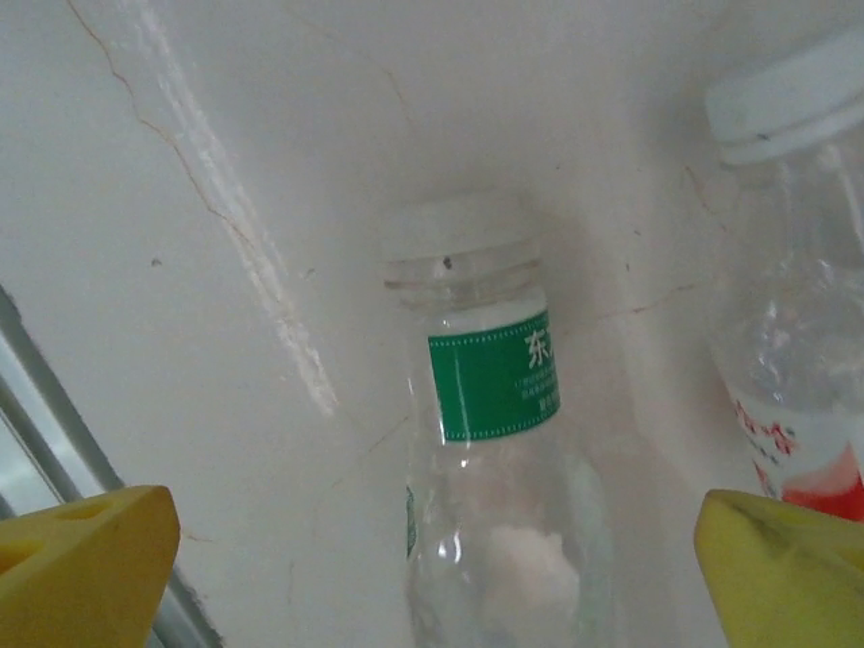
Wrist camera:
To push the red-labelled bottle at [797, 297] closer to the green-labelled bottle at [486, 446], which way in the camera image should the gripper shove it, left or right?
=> Left.
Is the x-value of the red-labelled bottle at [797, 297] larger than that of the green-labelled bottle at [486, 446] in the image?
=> Yes.
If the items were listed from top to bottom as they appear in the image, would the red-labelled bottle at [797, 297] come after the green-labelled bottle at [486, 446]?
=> No.
